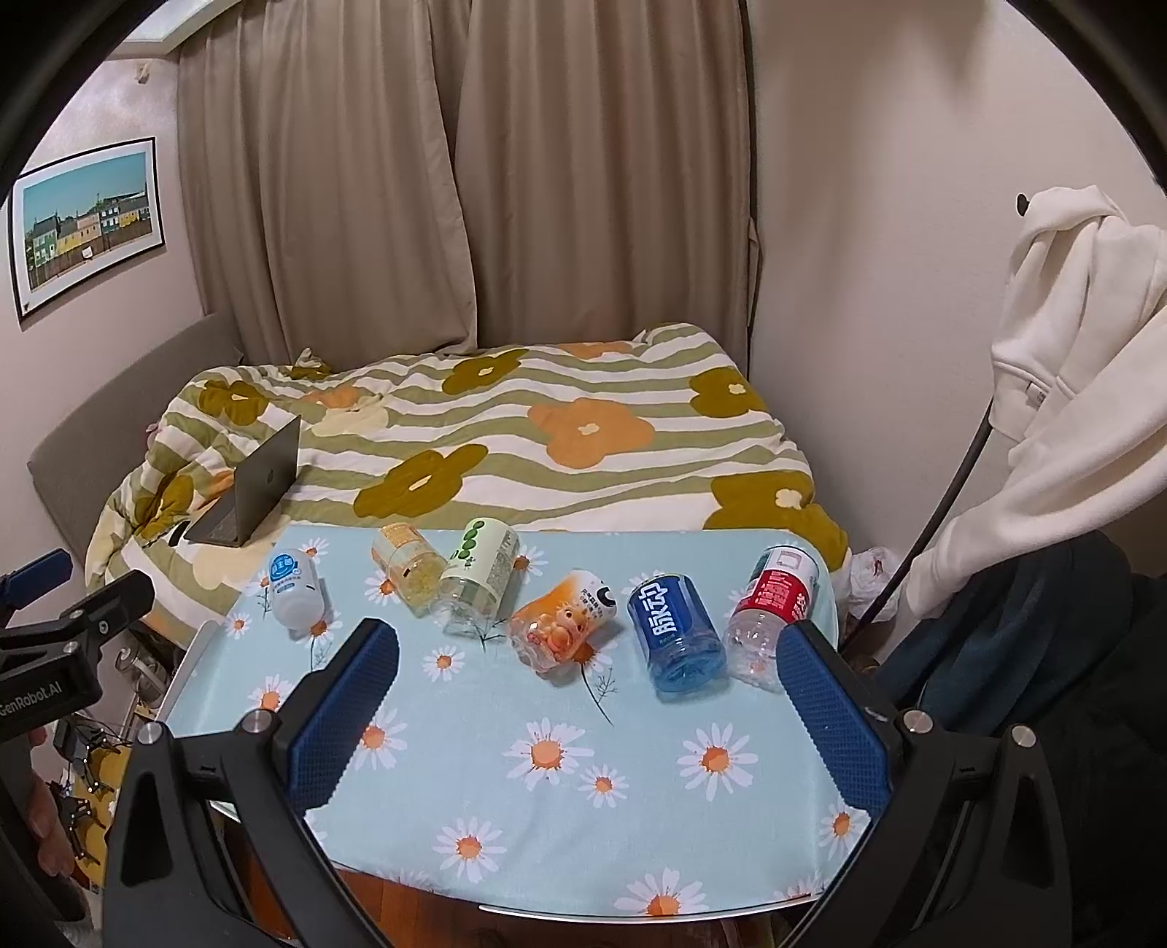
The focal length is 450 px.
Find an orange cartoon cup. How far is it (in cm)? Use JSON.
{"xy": [566, 617], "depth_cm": 36.3}
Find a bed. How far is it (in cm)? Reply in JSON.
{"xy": [511, 445], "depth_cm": 94.9}
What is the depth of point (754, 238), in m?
1.220
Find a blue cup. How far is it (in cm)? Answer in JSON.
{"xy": [675, 631], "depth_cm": 33.7}
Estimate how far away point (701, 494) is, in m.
0.695
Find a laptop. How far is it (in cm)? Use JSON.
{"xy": [252, 489], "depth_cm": 78.8}
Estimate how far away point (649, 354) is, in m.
1.370
